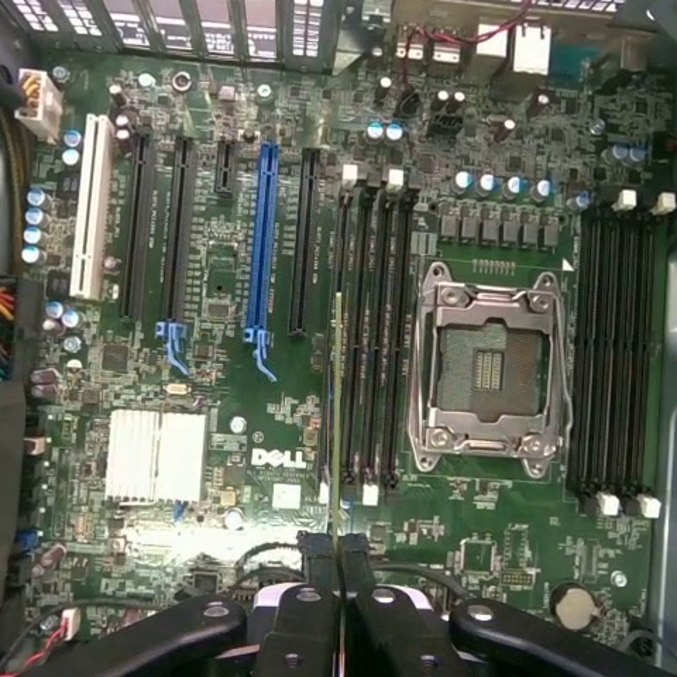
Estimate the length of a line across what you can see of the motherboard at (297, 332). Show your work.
Physical span ~ 30.4 cm
Endpoints: (45, 322), (660, 348)
Span in pixels = sqrt((660 - 45)**2 + (348 - 322)**2) = 616 px
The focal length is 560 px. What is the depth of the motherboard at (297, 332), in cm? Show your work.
Depth = focal length * physical span / span in pixels = 560 * 30.4 / 616 = 27.6 cm
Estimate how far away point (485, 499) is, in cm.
27.5
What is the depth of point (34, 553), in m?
0.263
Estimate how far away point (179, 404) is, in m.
0.270
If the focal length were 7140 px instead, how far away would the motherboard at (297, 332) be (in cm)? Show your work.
Depth = focal length * physical span / span in pixels = 7140 * 30.4 / 616 = 352.4 cm
